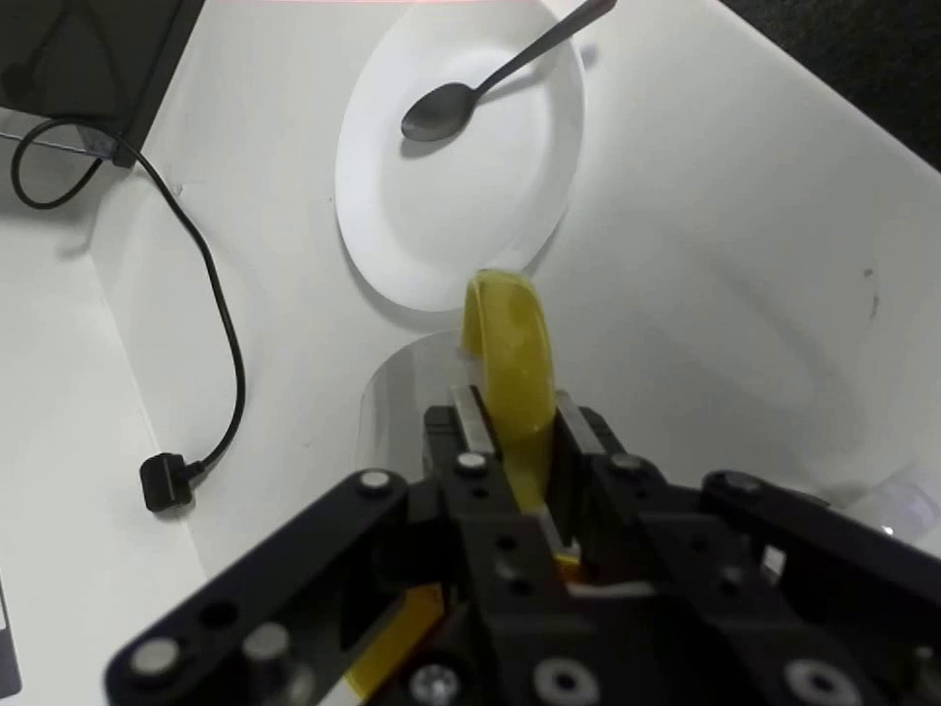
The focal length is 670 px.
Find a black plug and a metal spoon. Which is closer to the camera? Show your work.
Black plug: at (167, 474), depth ≈ 59.2 cm
Metal spoon: at (437, 116), depth ≈ 39.9 cm
Comparison: 39.9 < 59.2
Closer to the camera: metal spoon
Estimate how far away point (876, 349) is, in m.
0.262
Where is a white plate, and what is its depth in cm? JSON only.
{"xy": [450, 207], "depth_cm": 40.6}
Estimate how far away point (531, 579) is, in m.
0.088
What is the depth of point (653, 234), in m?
0.323
